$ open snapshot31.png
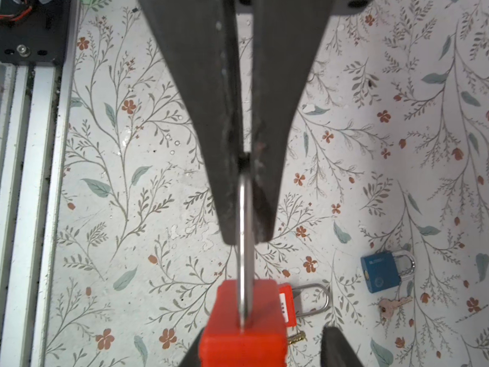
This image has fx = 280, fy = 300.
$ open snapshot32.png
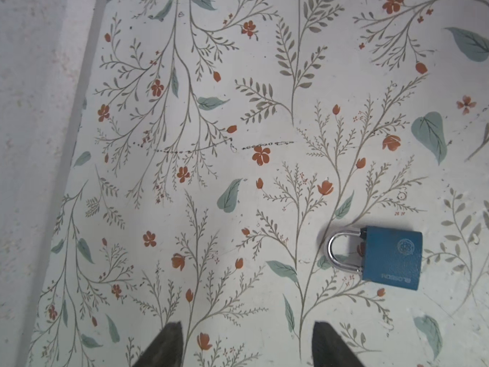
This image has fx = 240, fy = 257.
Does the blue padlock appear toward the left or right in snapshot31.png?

right

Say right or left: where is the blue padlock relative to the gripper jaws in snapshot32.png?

right

